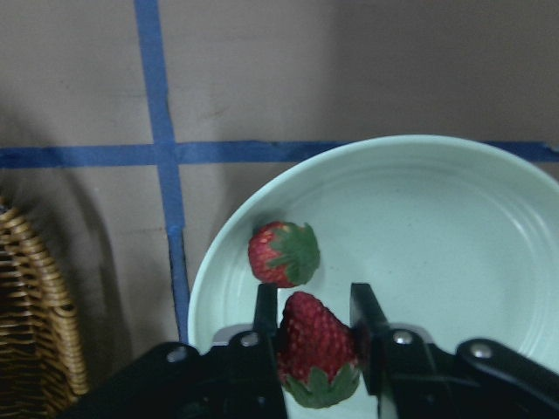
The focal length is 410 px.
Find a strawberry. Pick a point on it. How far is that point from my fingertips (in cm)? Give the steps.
Where the fingertips would meet: at (316, 307), depth ≈ 15.9 cm
Strawberry: at (284, 253), depth ≈ 17.1 cm
Ahead = object depth − fingertip depth = 17.1 − 15.9 = 1.2 cm
Right of the fingertips ≈ -1.2 cm
Down from the fingertips ≈ -2.0 cm
Total distance = √(ahead² + right² + down²) = √(1.2² + (-1.2)² + (-2.0)²) = 2.6 cm
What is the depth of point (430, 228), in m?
0.195
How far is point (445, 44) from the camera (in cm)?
17.4
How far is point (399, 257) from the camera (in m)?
0.200
